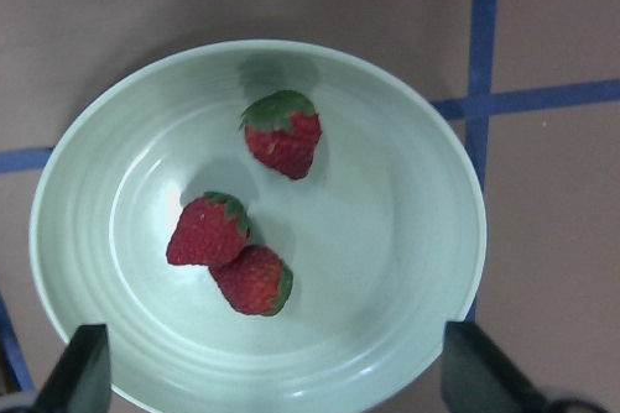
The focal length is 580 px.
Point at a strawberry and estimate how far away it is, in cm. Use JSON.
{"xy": [280, 124], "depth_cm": 23.2}
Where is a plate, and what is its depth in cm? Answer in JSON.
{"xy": [379, 234], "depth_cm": 26.5}
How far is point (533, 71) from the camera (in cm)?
24.2
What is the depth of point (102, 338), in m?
0.139
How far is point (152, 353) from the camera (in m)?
0.287
